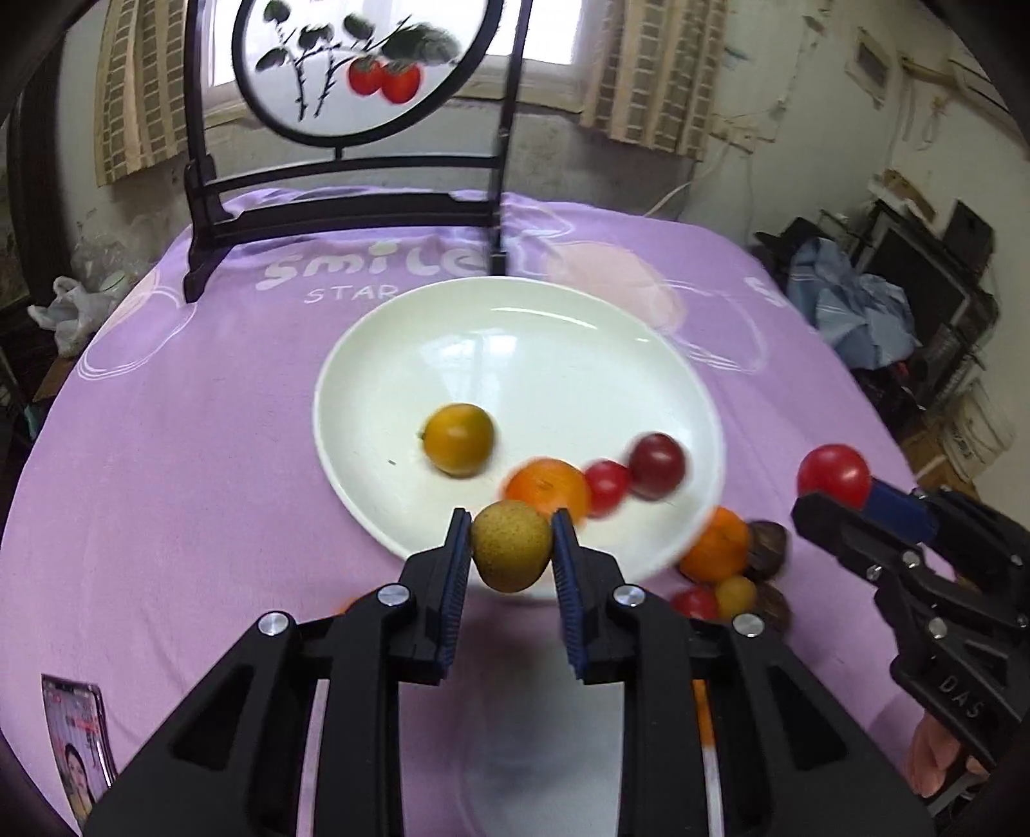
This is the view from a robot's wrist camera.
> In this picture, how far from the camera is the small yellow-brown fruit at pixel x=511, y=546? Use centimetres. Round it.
11
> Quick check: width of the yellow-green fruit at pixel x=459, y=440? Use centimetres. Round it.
4
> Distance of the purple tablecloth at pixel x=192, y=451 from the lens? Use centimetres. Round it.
20
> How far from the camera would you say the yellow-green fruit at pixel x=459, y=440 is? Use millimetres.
201
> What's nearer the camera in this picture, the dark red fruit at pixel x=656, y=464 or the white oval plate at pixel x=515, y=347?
dark red fruit
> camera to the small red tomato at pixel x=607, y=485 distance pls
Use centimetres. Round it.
20
